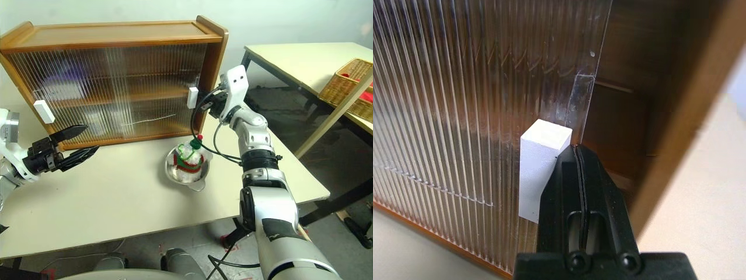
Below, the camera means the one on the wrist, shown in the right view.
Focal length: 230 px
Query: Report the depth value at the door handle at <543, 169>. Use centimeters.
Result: 10
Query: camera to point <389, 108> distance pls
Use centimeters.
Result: 14
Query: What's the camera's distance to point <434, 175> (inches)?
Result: 6
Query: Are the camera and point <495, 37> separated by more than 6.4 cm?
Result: Yep
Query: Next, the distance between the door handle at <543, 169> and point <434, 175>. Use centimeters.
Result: 9
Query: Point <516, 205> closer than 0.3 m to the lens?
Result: Yep
